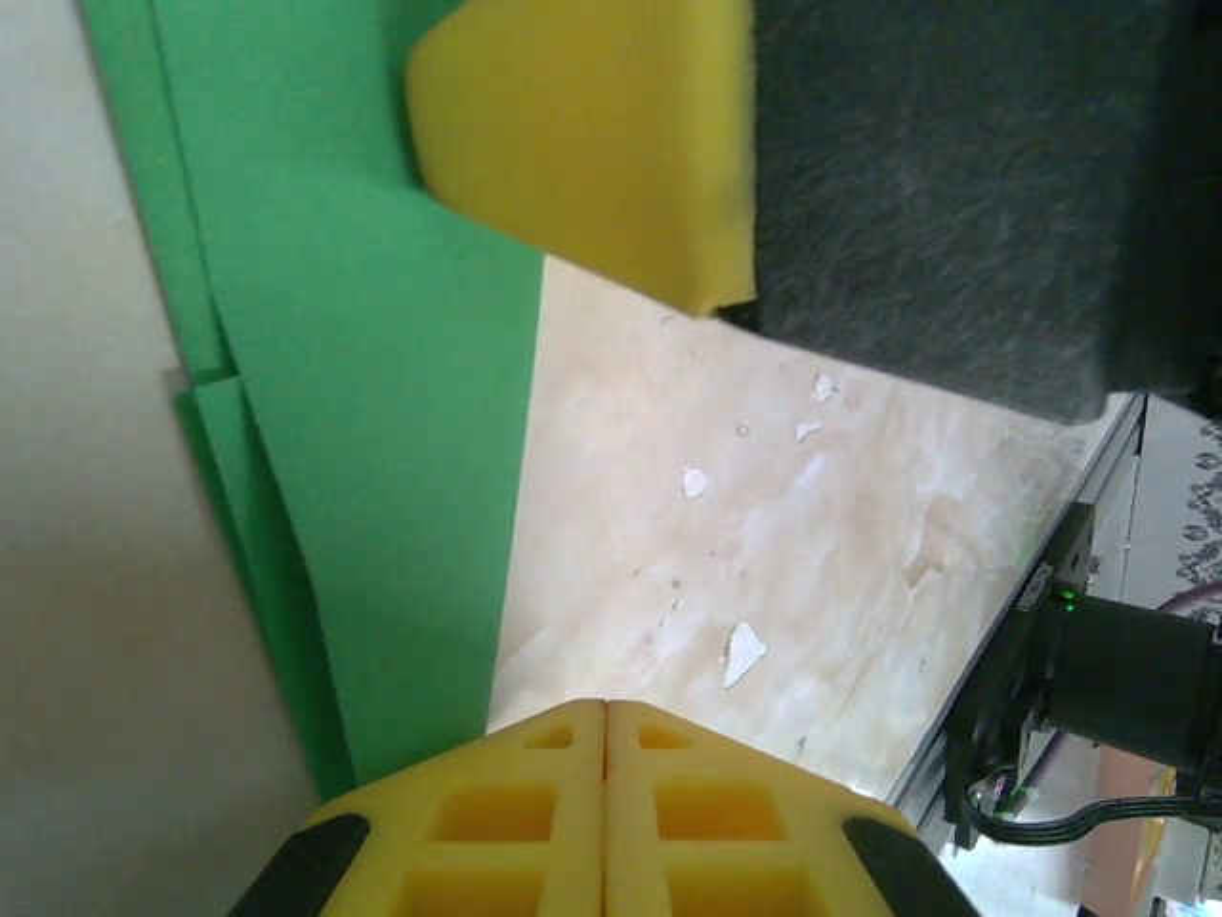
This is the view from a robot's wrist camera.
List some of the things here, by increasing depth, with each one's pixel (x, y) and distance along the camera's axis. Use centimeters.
1. green paper sheet: [126, 48]; 5.9 cm
2. green paper sheet: [218, 423]; 6.8 cm
3. green paper sheet: [380, 339]; 7.9 cm

